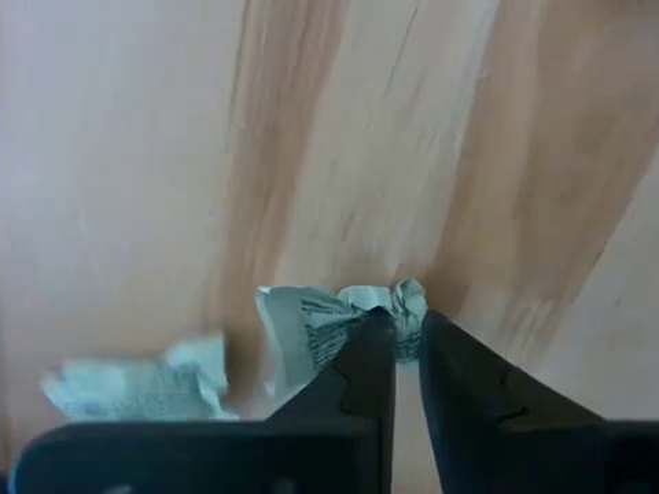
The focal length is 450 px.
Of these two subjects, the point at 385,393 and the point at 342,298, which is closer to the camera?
the point at 385,393

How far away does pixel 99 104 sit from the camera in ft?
0.320

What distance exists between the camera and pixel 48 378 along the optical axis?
12.9 centimetres

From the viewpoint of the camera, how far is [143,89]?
95 millimetres

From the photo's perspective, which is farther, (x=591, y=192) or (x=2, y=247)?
(x=2, y=247)

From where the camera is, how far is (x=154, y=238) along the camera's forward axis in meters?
0.109

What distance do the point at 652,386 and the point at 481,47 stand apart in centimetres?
10.0

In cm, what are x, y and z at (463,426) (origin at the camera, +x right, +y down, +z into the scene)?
(2.1, 2.8, 6.7)

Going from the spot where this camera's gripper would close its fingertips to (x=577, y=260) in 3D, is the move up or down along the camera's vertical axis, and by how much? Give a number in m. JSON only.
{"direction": "up", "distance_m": 0.017}

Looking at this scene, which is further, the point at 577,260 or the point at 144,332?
the point at 144,332

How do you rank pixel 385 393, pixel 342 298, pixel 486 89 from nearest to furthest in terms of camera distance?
1. pixel 385 393
2. pixel 486 89
3. pixel 342 298

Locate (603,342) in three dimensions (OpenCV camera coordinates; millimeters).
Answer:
(70, 25, 108)

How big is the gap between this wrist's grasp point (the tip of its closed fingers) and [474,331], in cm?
1.8

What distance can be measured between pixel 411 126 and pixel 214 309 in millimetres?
66

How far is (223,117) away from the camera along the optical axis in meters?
0.096

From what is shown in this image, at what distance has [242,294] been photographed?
4.45 inches

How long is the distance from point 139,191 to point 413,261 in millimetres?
65

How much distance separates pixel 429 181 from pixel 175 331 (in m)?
0.076

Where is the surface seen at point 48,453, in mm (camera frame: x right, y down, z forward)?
(-22, 17, 37)

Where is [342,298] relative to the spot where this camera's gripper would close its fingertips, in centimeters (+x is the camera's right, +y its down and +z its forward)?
(-1.6, -0.8, 0.1)

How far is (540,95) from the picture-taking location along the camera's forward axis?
86 mm

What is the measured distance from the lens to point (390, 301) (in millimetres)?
106

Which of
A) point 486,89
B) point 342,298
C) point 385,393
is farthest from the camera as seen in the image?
point 342,298

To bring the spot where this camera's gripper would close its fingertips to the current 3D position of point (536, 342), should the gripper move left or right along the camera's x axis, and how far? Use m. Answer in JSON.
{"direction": "right", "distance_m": 0.034}

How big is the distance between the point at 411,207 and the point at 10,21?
8.9 centimetres

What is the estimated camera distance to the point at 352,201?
0.328 feet
